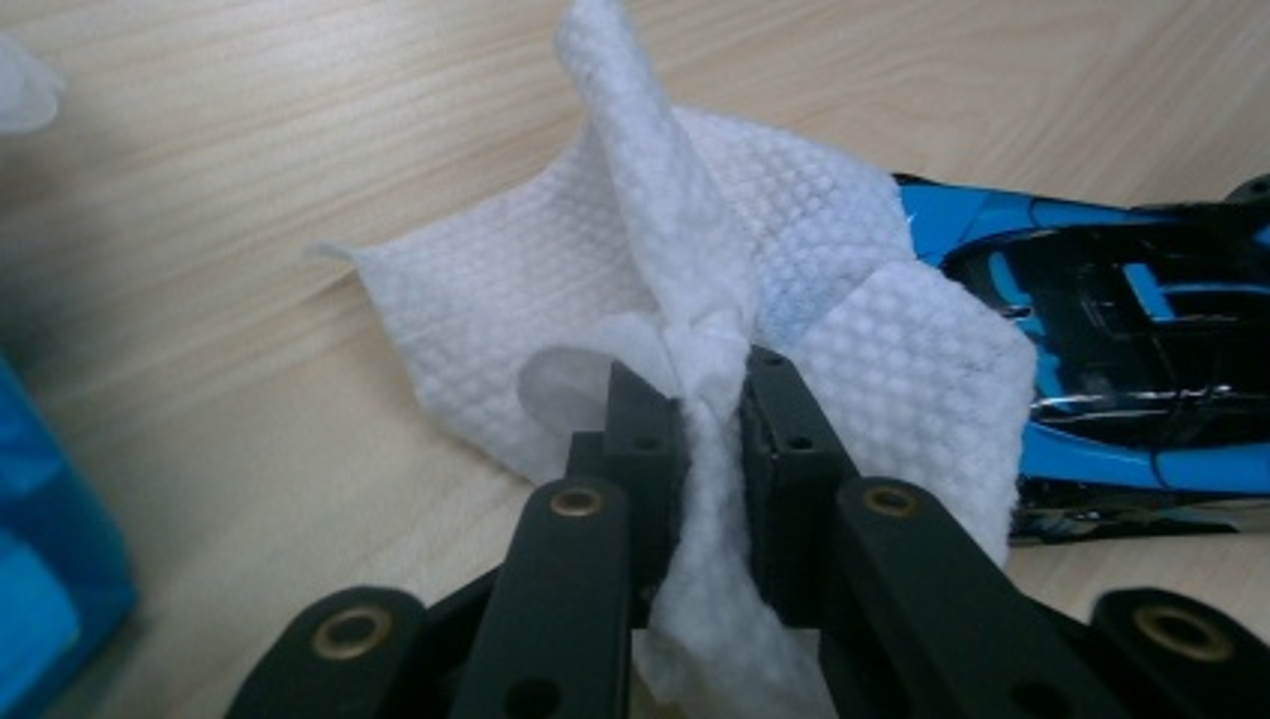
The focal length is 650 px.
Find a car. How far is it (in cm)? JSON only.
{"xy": [1130, 286], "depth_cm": 10.8}
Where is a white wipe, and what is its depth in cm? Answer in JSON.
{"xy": [702, 238], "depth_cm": 9.9}
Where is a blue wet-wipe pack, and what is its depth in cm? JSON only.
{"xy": [46, 648], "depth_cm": 5.6}
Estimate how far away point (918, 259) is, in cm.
10.4
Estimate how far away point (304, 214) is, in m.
0.127
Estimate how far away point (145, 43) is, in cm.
14.1
